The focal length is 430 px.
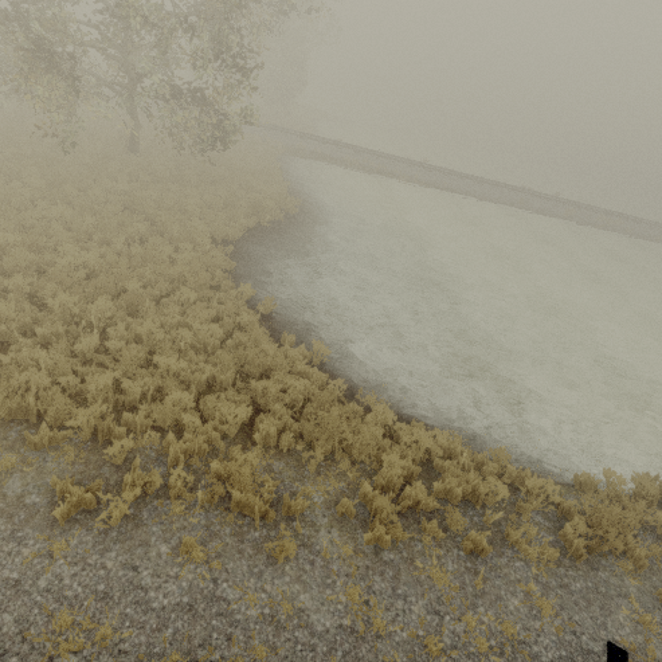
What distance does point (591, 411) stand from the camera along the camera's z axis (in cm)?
1250

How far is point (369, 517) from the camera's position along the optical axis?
6.95 meters

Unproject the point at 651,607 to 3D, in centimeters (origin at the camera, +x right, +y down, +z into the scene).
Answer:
(484, 419, 717)

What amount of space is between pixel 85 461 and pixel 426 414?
6.85 meters

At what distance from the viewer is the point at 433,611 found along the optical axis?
238 inches

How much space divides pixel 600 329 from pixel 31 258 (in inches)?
773

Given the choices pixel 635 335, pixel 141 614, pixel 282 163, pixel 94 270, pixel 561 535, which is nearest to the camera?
pixel 141 614

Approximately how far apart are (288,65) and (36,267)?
106 feet

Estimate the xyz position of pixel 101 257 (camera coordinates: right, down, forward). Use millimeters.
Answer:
(-6326, -2039, 11220)

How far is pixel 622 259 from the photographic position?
1193 inches

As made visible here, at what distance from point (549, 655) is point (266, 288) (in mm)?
9851

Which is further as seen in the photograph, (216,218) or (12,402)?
(216,218)

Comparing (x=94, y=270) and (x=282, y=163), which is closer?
(x=94, y=270)

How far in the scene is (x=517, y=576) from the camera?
689 cm

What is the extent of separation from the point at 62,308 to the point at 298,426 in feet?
18.2

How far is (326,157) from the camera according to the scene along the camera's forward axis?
30194 mm

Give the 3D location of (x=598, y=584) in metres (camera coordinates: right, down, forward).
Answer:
(4.10, 3.91, 7.22)

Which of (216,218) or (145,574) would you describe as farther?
(216,218)

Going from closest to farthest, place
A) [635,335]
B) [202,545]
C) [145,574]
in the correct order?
[145,574], [202,545], [635,335]

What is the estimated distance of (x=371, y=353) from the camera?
11426 millimetres

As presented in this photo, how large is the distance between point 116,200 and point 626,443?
16.7 metres

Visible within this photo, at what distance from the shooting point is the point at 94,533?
547cm

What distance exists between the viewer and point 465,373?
39.6 feet
